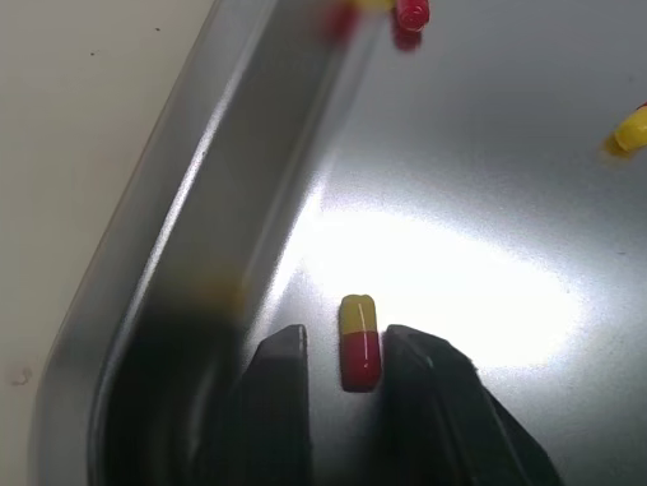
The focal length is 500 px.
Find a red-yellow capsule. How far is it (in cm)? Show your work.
Location: (361, 362)
Edges: (358, 295), (361, 390)
Size in pixels = √((361 − 358)² + (390 − 295)²) = 95 px
Real size ≈ 2.0 cm
Depth = focal length × real size / size in pixels = 500 × 2.0 / 95 = 10.5 cm
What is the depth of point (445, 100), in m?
0.127
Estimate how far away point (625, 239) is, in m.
0.116
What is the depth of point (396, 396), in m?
0.098
